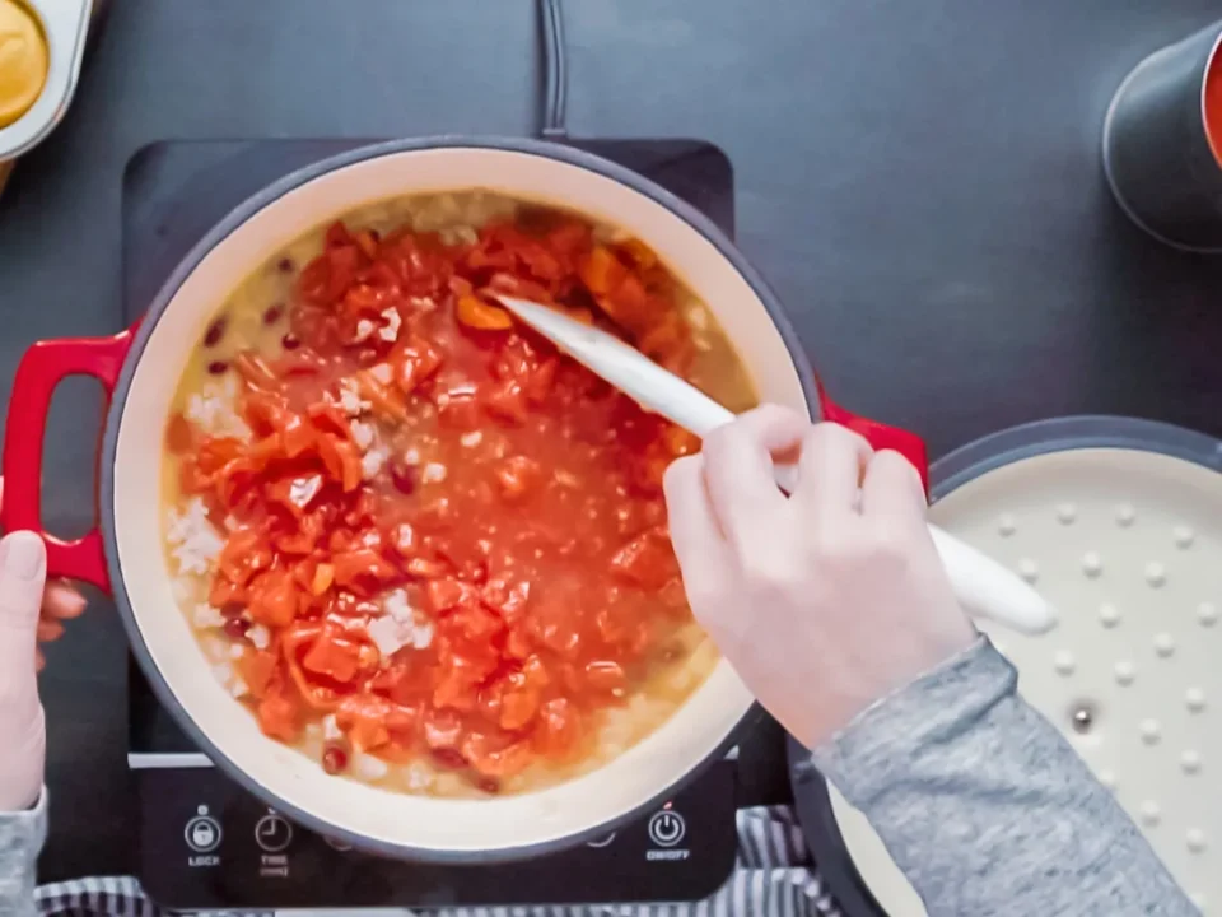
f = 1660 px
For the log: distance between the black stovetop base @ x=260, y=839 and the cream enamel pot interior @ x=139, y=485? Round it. 6 inches
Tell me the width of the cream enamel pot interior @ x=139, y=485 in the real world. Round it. 10 inches
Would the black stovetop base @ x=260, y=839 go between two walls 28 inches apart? Yes
